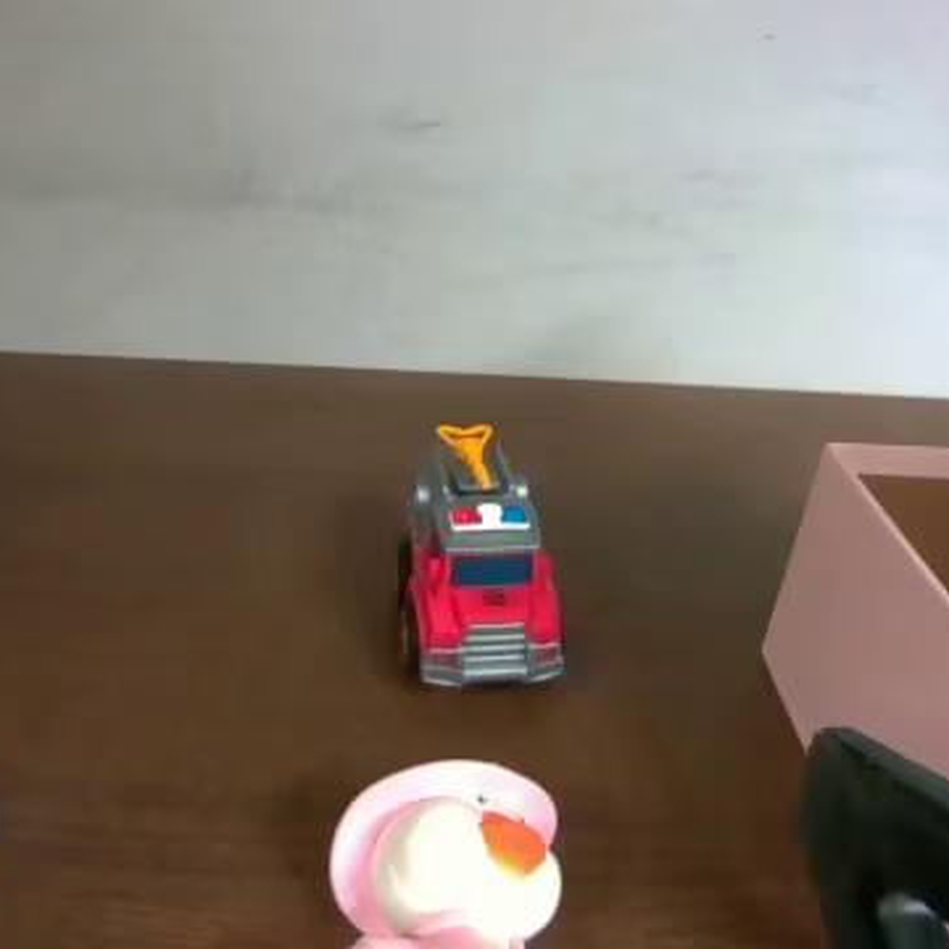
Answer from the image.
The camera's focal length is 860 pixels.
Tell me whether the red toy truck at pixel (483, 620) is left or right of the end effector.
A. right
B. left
A. right
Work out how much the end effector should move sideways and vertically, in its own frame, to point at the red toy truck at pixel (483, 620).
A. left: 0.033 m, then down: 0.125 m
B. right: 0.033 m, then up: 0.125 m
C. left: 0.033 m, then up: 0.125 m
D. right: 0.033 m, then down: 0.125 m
D. right: 0.033 m, then down: 0.125 m
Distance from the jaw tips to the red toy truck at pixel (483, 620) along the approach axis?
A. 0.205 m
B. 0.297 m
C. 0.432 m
A. 0.205 m
